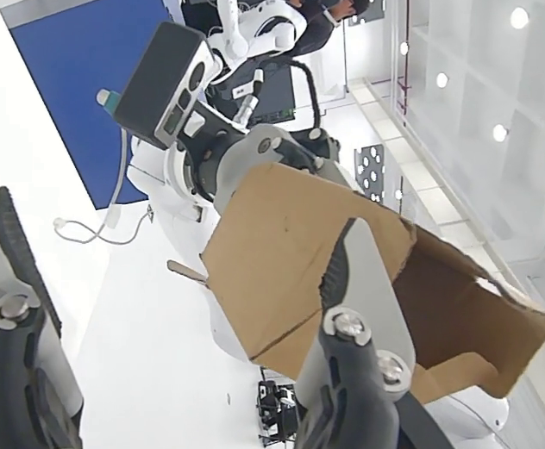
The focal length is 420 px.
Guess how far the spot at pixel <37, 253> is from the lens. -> 0.475 meters.
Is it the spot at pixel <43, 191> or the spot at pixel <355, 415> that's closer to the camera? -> The spot at pixel <355, 415>.
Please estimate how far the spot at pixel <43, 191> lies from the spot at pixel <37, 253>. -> 0.090 meters.
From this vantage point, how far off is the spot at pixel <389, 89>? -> 7.892 meters.
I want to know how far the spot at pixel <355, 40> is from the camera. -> 7.407 meters.
